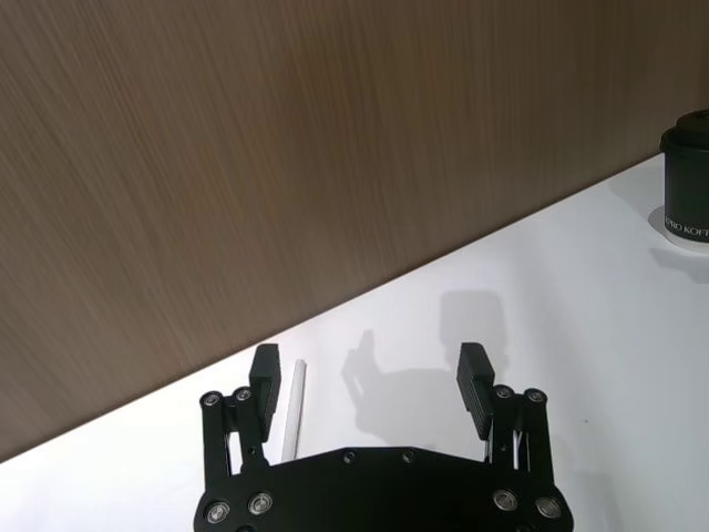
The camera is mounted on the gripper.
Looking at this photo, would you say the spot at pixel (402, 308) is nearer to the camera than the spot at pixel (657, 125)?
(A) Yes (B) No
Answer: A
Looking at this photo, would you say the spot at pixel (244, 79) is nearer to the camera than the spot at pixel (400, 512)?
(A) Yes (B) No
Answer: B
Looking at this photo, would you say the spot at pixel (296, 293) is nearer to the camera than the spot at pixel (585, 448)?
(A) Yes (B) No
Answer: B
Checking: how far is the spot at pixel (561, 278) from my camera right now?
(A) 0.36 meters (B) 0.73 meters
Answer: A
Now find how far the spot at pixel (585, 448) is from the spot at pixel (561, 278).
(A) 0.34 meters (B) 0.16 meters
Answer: B
